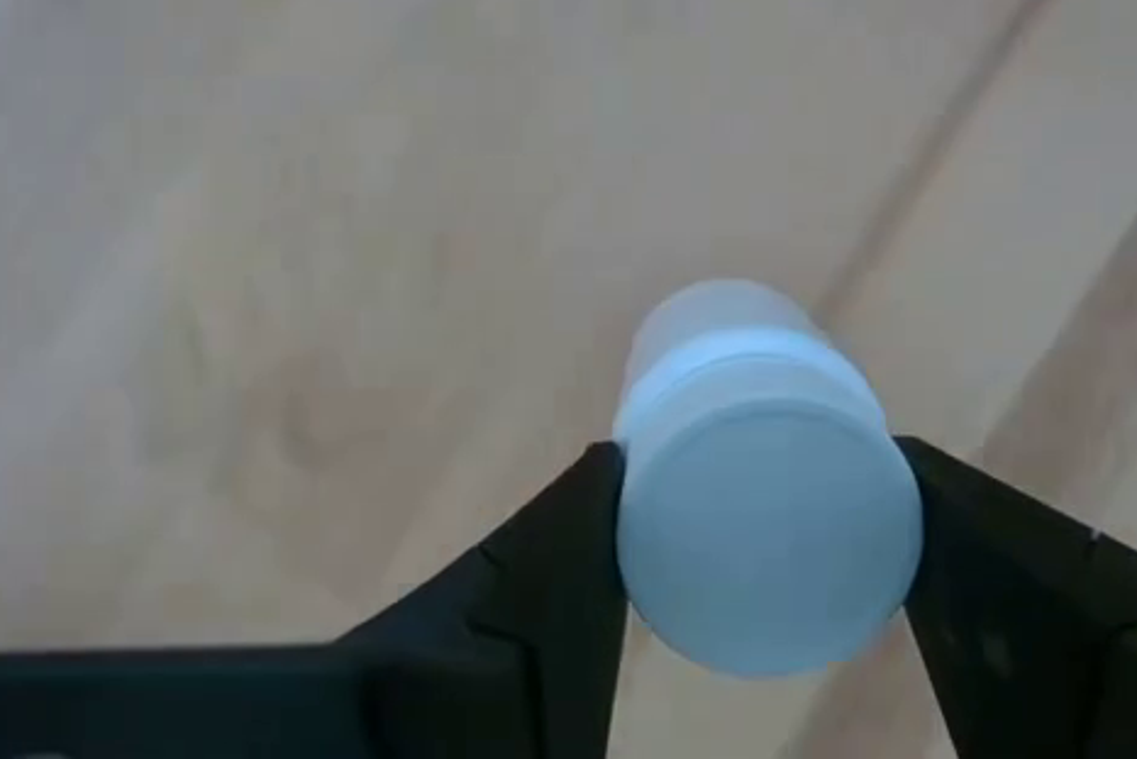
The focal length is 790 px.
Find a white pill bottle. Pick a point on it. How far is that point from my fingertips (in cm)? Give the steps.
Where the fingertips would meet: at (750, 466), depth ≈ 11.0 cm
White pill bottle: at (760, 489), depth ≈ 9.3 cm
Ahead = object depth - fingertip depth = 9.3 - 11.0 = -1.7 cm
Right of the fingertips ≈ 0.0 cm
Down from the fingertips ≈ 0.0 cm
Straight-line distance = √(ahead² + right² + down²) = √((-1.7)² + 0.0² + 0.0²) = 1.7 cm
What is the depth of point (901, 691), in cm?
17.4
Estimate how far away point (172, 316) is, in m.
0.180
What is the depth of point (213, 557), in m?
0.177
